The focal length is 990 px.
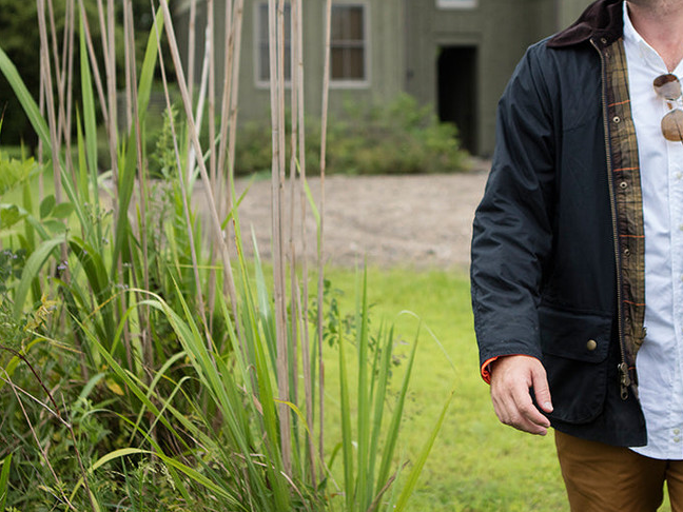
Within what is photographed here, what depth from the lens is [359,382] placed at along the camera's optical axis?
2230 millimetres

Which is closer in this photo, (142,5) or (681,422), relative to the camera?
(681,422)

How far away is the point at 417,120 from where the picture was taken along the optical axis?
18410 mm

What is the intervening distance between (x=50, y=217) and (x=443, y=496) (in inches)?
74.4

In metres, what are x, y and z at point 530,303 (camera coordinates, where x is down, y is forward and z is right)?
(0.10, 2.06, 0.40)

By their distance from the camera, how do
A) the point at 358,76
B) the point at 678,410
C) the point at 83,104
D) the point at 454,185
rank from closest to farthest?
the point at 678,410
the point at 83,104
the point at 454,185
the point at 358,76

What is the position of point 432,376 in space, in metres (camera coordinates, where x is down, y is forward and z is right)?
(0.64, 5.31, 0.49)

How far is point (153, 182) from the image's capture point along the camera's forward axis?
3.27 m

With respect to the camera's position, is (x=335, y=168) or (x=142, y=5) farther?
(x=142, y=5)

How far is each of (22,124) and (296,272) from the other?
1782mm

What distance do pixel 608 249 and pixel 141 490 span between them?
114 centimetres

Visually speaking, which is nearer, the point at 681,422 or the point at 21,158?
the point at 681,422

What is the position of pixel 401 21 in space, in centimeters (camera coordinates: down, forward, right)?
(-456, 1899, 115)

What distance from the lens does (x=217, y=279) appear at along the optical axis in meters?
2.77

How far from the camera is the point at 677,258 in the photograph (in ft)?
7.07

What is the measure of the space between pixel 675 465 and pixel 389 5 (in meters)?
17.5

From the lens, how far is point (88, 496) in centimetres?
234

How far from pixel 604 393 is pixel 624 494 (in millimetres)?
291

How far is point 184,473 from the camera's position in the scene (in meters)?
2.47

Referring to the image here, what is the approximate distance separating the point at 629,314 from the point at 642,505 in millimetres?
492

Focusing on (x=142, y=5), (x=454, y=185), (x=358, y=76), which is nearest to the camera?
(x=454, y=185)

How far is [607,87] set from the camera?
222 centimetres

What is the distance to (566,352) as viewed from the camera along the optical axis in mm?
2246
